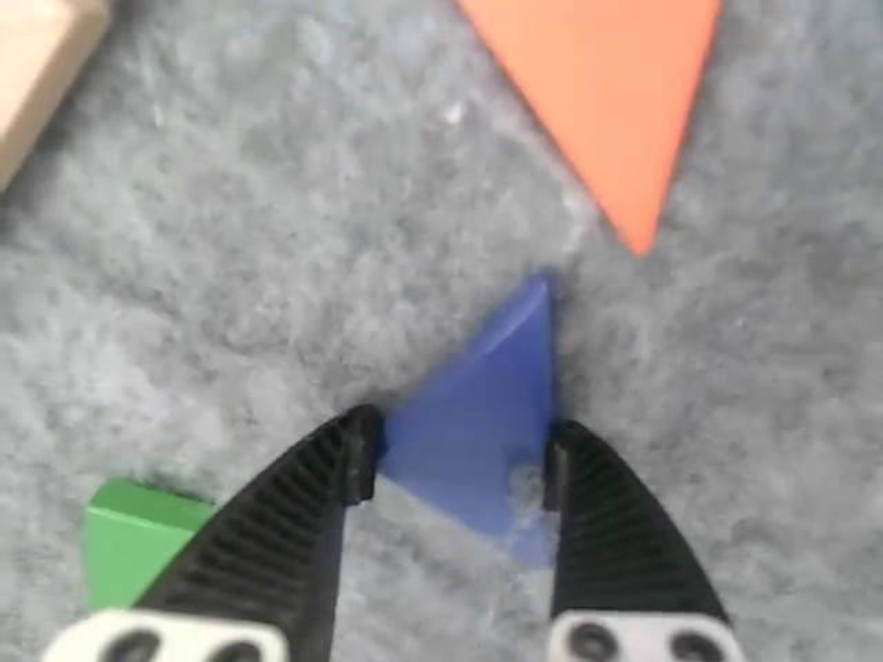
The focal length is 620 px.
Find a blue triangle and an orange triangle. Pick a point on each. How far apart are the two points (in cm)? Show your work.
Blue triangle: at (483, 415), depth ≈ 11.9 cm
Orange triangle: at (609, 82), depth ≈ 9.2 cm
Gap in the image plane ≈ 5.6 cm
Depth gap = 11.9 - 9.2 = 2.7 cm
Straight-line distance = √(gap in the image plane² + depth gap²) = √(5.6² + 2.7²) = 6.2 cm
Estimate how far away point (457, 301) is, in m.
0.12
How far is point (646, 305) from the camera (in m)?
0.11
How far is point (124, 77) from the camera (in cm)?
10.1
